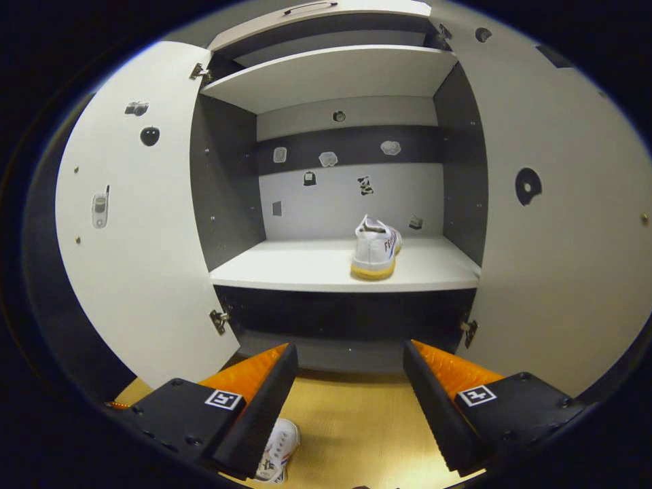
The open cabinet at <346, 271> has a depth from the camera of 34 cm.
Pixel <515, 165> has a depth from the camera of 14 cm.
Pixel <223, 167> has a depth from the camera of 42 cm.
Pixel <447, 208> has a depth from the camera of 45 cm.
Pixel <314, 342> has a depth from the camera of 43 cm.
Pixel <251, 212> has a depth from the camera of 55 cm.
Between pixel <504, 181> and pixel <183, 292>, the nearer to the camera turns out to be pixel <504, 181>.
